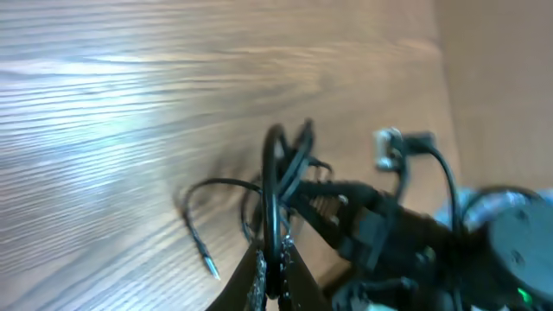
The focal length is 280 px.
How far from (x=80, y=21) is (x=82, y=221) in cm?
17.9

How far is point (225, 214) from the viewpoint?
333 mm

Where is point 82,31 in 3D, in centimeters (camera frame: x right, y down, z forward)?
(-17.5, -11.2, 25.0)

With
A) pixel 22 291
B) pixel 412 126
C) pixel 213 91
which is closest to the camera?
pixel 22 291

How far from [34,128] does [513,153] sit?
964 mm

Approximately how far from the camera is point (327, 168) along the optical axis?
0.450 m

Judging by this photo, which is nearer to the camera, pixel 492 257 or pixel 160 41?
pixel 492 257

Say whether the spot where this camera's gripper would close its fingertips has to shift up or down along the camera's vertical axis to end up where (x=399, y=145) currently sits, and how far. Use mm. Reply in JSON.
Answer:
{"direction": "up", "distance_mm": 43}

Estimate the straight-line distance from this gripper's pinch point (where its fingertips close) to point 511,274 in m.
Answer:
0.160

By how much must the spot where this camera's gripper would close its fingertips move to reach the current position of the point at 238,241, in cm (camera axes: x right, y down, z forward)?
(-4.7, 7.0, 24.6)

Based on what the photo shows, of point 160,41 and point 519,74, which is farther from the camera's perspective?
point 519,74

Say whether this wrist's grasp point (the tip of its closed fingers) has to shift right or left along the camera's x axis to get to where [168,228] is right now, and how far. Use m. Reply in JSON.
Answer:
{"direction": "left", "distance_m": 0.112}

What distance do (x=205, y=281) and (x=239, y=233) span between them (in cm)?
6.5

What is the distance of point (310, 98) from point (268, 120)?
9.4 cm

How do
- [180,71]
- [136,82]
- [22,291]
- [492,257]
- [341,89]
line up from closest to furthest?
1. [492,257]
2. [22,291]
3. [136,82]
4. [180,71]
5. [341,89]

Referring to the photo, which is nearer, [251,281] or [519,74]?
[251,281]

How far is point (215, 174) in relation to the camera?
12.87 inches

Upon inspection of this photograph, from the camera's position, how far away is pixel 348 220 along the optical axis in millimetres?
242

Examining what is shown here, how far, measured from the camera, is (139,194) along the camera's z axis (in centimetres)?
27.4

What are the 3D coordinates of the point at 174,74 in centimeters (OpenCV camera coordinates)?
(-11.0, -8.8, 30.2)

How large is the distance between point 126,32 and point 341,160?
352mm

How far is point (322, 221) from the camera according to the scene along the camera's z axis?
0.257m

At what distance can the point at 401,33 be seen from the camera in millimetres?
635

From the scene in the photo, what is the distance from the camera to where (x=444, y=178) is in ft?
2.467

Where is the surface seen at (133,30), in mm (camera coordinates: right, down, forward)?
(-143, -125, 277)

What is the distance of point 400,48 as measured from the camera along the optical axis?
62.8 centimetres

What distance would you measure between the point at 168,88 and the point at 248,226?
0.187 m
